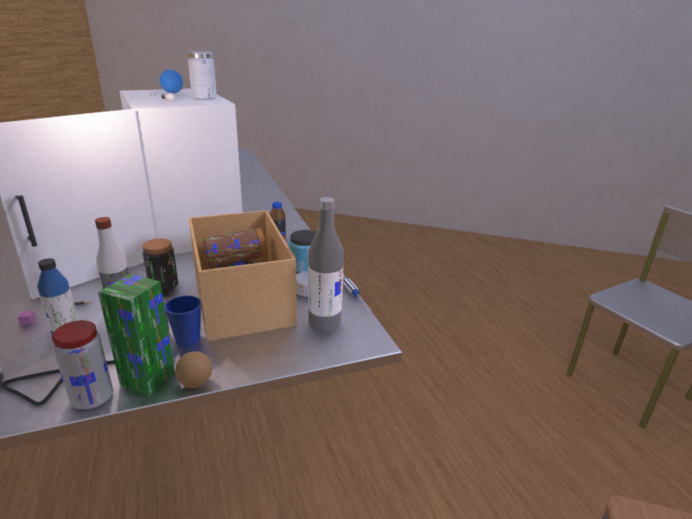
Tell me the distance from the viewpoint to the bottle at 325,272.
Approximately 3.3 ft.

Along the viewing direction, how far away is the jar at 160,262?
Maybe 3.8 ft.

how far away is point 212,124 from the camera in this shot
Estimated at 4.2 ft.

Along the viewing direction, how far away is point 169,158?
That's 4.1 ft.

How far apart are the bottle at 325,272 and the ball at 193,369 in real space, point to point?
Straight line: 1.1 ft.

What's the 3D distance the jar at 160,262 to point 649,285?
My estimate is 7.4 ft.

